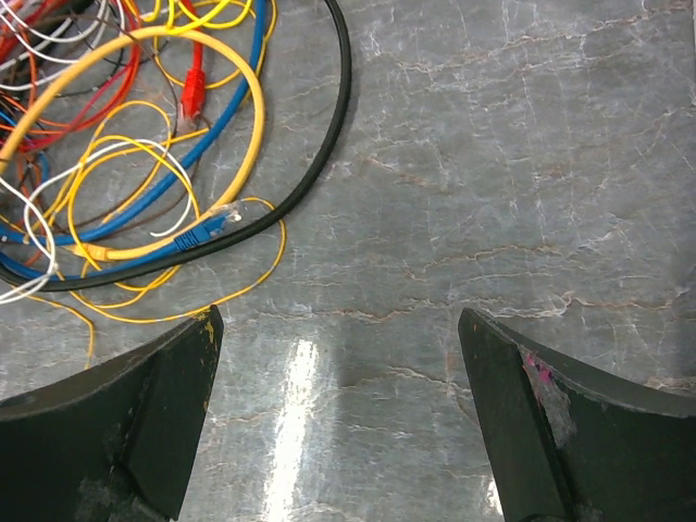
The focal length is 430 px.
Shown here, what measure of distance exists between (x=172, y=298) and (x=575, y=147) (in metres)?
0.235

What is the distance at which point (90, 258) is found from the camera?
25.2cm

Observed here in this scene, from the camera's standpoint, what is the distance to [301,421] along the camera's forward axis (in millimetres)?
212

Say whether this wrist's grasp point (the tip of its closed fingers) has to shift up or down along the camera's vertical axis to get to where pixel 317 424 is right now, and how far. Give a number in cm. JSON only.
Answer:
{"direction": "down", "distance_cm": 6.0}

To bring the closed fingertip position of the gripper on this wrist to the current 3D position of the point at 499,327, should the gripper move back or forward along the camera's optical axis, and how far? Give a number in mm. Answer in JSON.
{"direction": "back", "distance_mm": 26}

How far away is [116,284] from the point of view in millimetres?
252

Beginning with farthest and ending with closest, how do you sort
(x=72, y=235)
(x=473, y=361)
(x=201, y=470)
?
(x=72, y=235)
(x=201, y=470)
(x=473, y=361)

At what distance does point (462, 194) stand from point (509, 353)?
0.133m

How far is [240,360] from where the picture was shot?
8.95 inches

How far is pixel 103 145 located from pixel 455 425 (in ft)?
0.931

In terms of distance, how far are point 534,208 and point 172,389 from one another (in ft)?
0.605

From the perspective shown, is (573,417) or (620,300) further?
(620,300)

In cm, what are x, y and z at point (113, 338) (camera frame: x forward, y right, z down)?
(24.9, -13.7, 4.5)

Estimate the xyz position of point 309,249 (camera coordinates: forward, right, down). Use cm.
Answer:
(23.5, -2.0, -0.7)

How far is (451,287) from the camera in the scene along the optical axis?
212 millimetres

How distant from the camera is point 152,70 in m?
0.298

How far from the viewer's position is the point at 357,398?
0.208 metres

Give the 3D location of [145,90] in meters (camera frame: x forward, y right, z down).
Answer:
(0.294, -0.140, -0.119)

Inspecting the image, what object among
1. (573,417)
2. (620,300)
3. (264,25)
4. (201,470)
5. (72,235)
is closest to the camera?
(573,417)

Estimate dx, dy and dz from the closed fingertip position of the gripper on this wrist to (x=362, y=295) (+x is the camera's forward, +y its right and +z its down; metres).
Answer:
(0.072, 0.011, -0.003)

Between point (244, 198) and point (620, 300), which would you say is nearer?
point (620, 300)

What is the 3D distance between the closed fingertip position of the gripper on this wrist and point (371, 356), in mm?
70

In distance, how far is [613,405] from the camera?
2.70 inches

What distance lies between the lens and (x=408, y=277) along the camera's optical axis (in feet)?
0.717

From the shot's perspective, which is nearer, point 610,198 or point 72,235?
point 610,198

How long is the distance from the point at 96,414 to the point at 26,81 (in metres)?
0.344

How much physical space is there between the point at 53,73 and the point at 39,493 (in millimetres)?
353
